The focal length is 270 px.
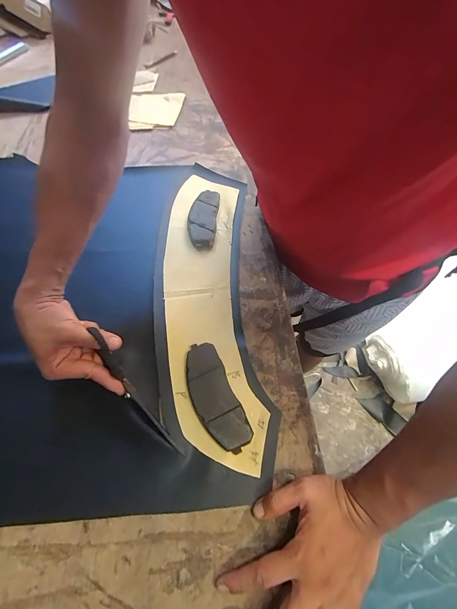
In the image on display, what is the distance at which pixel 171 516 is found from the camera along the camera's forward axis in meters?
0.307

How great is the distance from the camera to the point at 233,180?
594 mm

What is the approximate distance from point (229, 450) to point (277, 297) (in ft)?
0.772

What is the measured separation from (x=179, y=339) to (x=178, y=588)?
26.8 centimetres

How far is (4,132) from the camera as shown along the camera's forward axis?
68.5cm

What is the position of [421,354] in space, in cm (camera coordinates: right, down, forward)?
(73.3, 19.2, 104.6)

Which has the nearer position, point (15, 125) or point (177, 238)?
point (177, 238)

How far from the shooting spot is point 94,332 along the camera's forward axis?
338 millimetres

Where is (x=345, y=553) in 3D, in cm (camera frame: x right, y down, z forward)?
(11.3, 24.1, 26.6)

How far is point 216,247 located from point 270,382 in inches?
10.05

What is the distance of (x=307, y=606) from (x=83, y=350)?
35.4 centimetres

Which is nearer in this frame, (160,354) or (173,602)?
(173,602)

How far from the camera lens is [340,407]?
1207 mm

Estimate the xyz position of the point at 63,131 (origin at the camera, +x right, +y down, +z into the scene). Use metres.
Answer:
(-0.179, -0.187, 0.298)

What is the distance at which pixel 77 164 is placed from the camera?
311 mm

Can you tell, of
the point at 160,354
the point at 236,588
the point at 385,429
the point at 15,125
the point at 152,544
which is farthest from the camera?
the point at 385,429

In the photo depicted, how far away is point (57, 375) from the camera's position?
12.92 inches

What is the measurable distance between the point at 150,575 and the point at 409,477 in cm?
27.3

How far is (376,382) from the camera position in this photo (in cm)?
127.3

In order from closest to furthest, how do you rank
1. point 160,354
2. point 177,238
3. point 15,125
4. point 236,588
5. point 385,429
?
1. point 236,588
2. point 160,354
3. point 177,238
4. point 15,125
5. point 385,429

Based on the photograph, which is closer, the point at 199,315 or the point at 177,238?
the point at 199,315

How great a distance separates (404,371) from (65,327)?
47.12 inches

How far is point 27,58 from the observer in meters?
0.882
